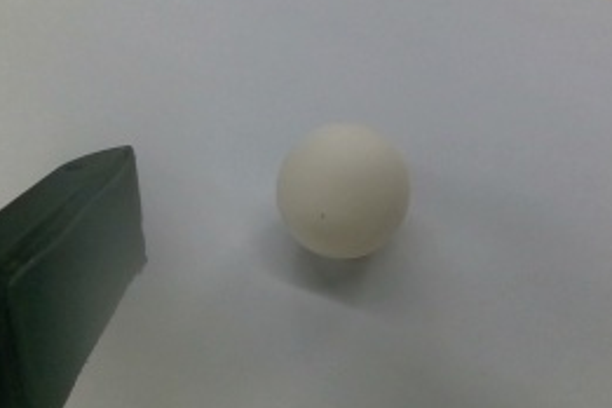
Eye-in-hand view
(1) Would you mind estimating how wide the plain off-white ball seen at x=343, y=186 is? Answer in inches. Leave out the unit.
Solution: 1.5
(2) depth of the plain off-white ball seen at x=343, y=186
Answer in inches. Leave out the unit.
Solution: 5.5
